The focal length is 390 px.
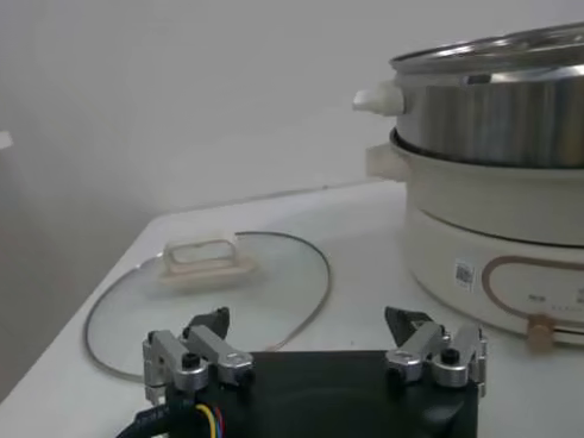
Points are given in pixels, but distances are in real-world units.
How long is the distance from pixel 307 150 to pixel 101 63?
1.207 ft

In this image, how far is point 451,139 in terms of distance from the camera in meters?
0.29

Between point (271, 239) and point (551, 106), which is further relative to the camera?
point (271, 239)

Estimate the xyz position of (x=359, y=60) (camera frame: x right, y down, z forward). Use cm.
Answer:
(11.0, -25.8, 63.7)

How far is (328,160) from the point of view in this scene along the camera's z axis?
702 mm

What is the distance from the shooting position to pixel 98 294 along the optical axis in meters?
0.49

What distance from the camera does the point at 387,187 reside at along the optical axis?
68.5 centimetres

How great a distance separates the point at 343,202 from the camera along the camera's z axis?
25.65 inches

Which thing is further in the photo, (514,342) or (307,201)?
(307,201)

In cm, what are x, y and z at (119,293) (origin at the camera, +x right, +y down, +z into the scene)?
(-21.7, 9.3, 48.5)

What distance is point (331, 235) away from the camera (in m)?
0.55

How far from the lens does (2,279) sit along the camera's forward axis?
78.2 cm

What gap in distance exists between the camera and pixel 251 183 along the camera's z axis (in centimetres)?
71.7

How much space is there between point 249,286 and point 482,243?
260 millimetres

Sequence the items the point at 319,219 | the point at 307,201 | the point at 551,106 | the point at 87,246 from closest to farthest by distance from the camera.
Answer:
the point at 551,106 < the point at 319,219 < the point at 307,201 < the point at 87,246

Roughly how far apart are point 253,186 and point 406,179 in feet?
1.33

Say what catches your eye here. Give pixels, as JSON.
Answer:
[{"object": "round glass lid", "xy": [207, 298]}]

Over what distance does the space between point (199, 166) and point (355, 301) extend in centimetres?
41.9
